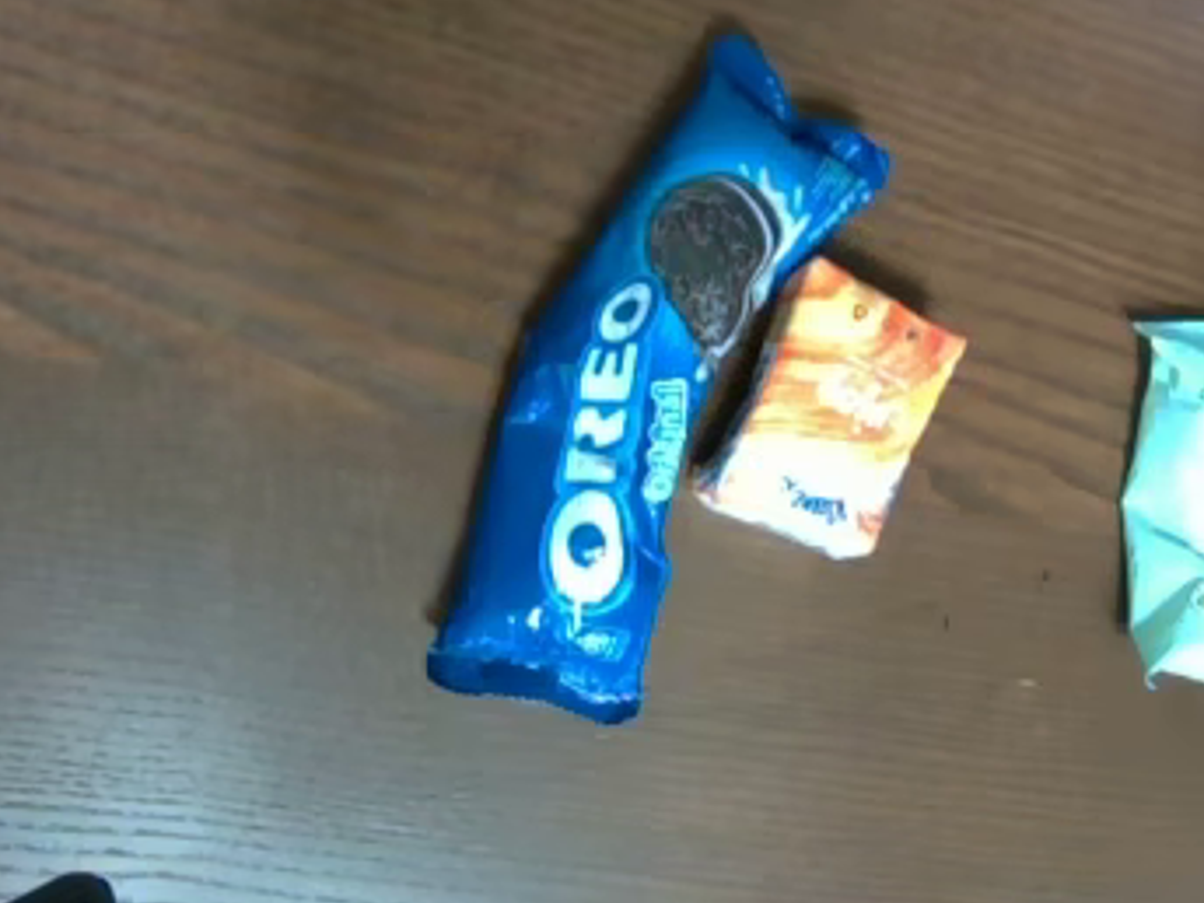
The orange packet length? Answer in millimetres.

My estimate is 72mm.

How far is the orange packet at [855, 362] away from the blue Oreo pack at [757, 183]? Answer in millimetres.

Looks like 55mm.

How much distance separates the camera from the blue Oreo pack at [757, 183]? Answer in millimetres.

Estimated at 302mm.

